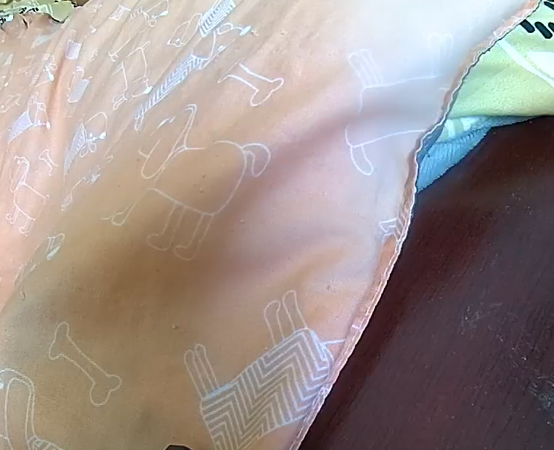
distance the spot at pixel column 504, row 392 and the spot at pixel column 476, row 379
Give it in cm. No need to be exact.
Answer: about 1 cm
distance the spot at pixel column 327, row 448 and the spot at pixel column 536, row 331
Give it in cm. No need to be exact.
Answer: about 7 cm
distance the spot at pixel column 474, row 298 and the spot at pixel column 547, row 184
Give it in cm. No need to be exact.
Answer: about 7 cm
